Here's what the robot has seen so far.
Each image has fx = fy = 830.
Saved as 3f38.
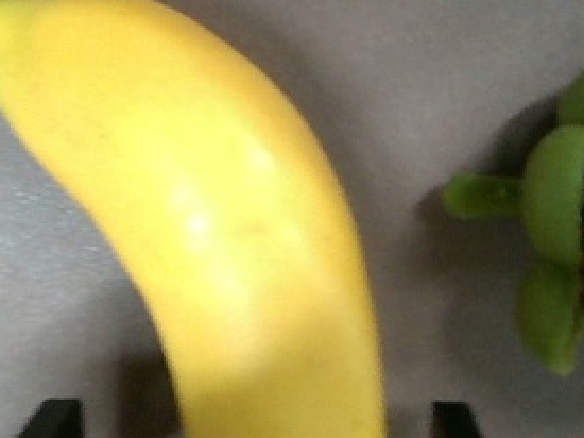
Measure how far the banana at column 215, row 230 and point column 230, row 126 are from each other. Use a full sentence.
The segment joining the banana at column 215, row 230 and point column 230, row 126 has a length of 1.6 cm.
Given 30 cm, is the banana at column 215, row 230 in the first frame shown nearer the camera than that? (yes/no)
Yes.
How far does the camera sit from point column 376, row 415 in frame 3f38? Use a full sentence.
The distance from the camera to point column 376, row 415 in frame 3f38 is 13.6 cm.
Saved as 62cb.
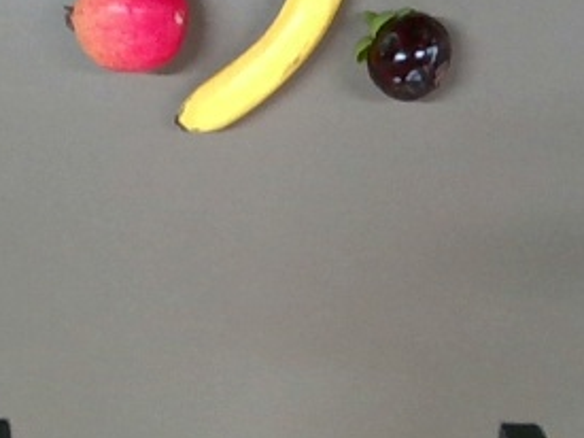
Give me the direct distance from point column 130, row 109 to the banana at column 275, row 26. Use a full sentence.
Measured in 3D, the distance from point column 130, row 109 to the banana at column 275, row 26 is 13.9 cm.
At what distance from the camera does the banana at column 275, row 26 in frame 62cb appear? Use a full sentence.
The camera is separated from the banana at column 275, row 26 in frame 62cb by 57.0 cm.
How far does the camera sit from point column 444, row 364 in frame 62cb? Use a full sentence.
The distance between the lens and point column 444, row 364 in frame 62cb is 65.0 cm.
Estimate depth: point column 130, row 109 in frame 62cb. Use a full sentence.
Relative to the camera, point column 130, row 109 in frame 62cb sits at a depth of 63.4 cm.
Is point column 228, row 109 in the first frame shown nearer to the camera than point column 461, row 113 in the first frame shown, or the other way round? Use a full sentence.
Of point column 461, row 113 in the first frame shown and point column 228, row 109 in the first frame shown, the one in front from the camera's view is point column 228, row 109 in the first frame shown.
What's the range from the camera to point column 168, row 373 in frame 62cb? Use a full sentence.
From where the picture was taken, point column 168, row 373 in frame 62cb is about 68.6 cm away.
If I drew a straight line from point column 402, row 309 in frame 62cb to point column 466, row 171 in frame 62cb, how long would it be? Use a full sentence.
A straight line from point column 402, row 309 in frame 62cb to point column 466, row 171 in frame 62cb would be 11.9 cm long.
